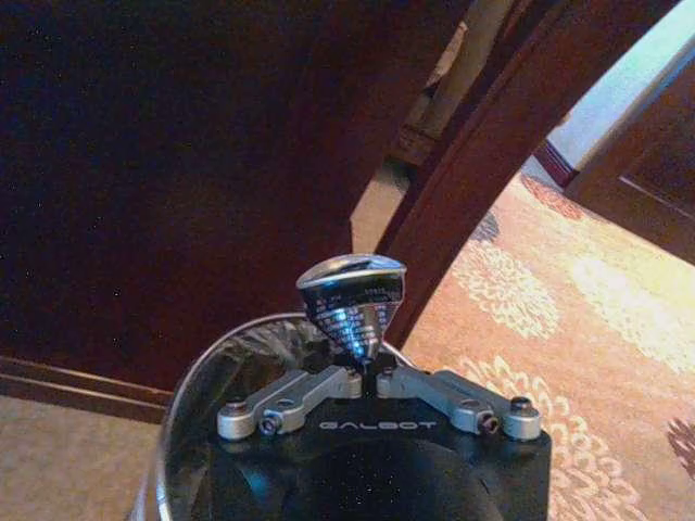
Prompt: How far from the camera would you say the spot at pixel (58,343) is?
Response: Somewhere near 465 millimetres.

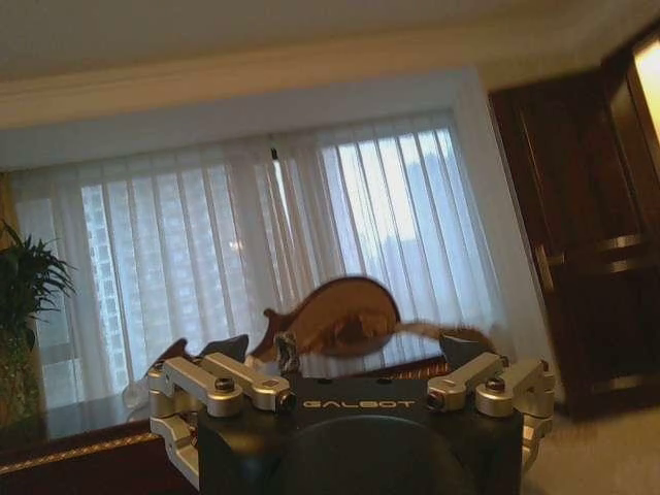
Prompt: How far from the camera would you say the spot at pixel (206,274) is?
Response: Somewhere near 3009 millimetres.

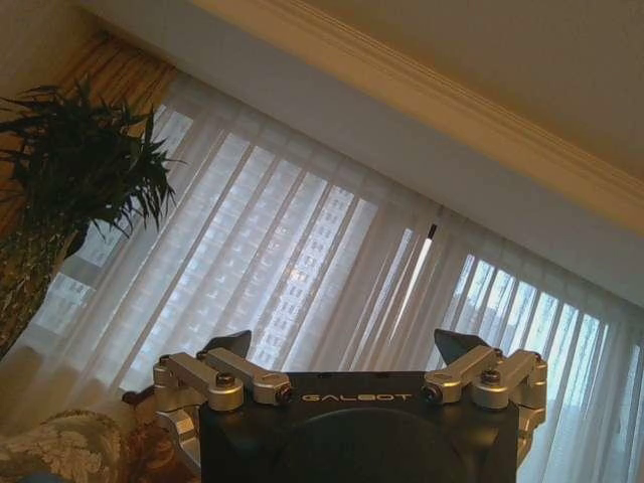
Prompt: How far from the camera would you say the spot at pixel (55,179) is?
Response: Somewhere near 1486 millimetres.

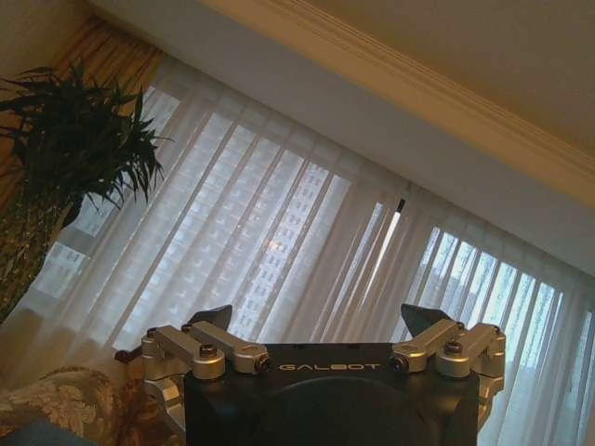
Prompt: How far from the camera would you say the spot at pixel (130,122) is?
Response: Somewhere near 1557 millimetres.

